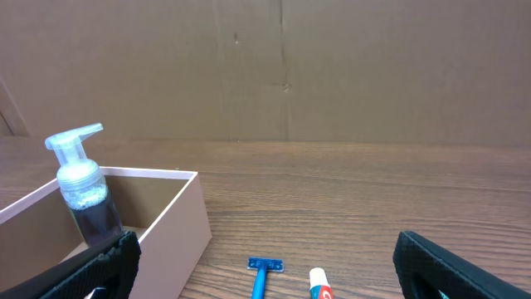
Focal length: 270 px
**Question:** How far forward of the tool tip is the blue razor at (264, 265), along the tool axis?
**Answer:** 152 mm

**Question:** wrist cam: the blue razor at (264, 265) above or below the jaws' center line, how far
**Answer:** Down by 178 mm

